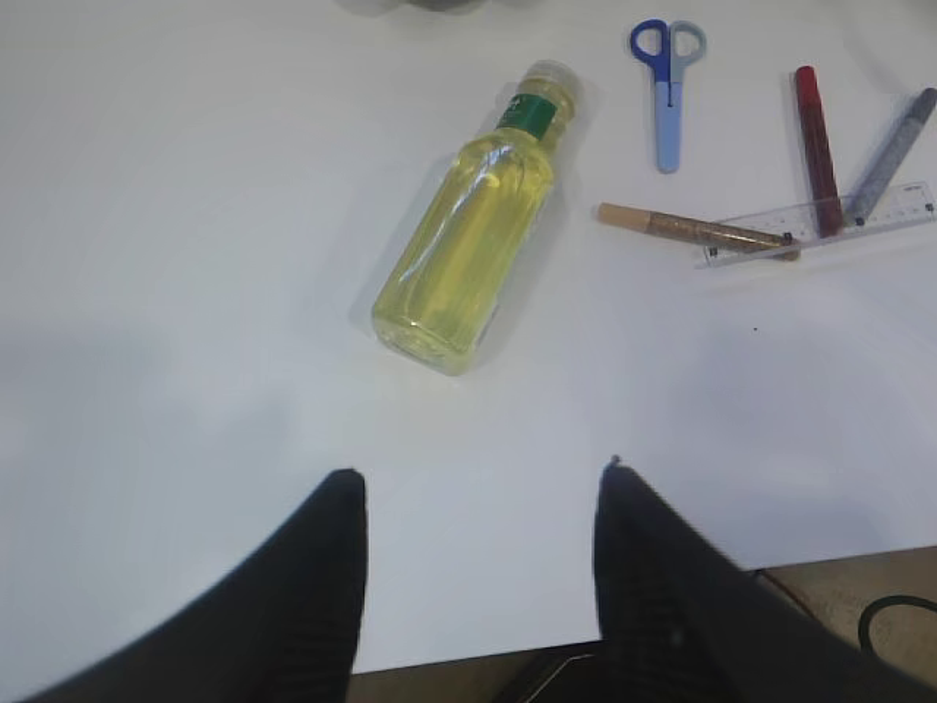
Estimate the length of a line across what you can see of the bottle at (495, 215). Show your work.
True size: about 5.6 cm
Edges: (440, 189), (528, 230)
Size in pixels = sqrt((528 - 440)^2 + (230 - 189)^2) = 97 px
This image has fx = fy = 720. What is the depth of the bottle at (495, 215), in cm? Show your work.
Depth = focal length * true size / size in pixels = 720 * 5.6 / 97 = 41.6 cm
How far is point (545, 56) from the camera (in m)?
0.51
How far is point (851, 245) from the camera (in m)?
0.47
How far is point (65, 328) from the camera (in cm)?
43.5
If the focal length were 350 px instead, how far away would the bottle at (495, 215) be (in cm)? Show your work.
Depth = focal length * true size / size in pixels = 350 * 5.6 / 97 = 20.2 cm
